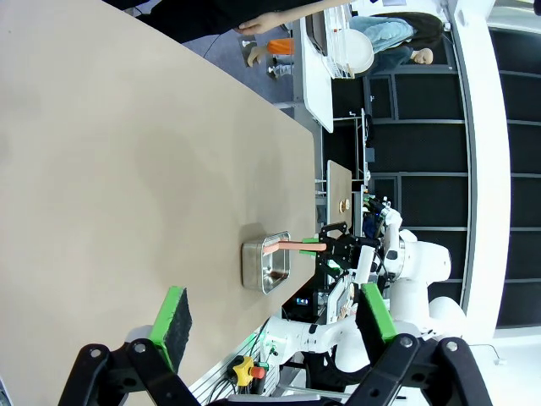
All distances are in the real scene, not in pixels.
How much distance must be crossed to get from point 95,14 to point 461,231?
15.701ft

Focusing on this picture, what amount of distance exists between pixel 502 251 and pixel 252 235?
14.288 ft

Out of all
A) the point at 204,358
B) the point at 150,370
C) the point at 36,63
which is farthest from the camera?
the point at 204,358

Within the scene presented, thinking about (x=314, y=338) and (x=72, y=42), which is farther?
(x=314, y=338)

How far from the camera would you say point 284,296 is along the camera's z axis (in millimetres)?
914

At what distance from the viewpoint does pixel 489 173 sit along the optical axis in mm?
3530

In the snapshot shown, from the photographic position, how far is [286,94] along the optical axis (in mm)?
3657

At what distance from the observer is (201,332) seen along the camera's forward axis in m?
0.515

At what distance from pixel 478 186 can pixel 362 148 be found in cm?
186.3

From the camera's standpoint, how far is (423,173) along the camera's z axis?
13.710 feet

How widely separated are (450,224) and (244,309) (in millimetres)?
4313

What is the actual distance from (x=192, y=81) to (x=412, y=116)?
458.5 centimetres

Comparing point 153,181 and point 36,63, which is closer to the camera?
point 36,63

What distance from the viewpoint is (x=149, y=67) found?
1.280ft

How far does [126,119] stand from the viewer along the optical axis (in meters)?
0.361

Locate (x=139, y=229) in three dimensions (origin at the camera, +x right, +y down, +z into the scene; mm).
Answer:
(-176, 30, 389)

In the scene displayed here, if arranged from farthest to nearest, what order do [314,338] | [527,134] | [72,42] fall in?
[527,134], [314,338], [72,42]

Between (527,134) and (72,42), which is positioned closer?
(72,42)

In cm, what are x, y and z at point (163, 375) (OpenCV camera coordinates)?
(-3.3, 5.3, 8.3)

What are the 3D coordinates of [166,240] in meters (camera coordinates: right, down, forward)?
(-0.155, 0.049, 0.438)

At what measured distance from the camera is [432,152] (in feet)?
13.555

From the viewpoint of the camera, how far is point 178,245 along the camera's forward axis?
0.467 metres

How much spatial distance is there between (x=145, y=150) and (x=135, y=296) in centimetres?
20.0
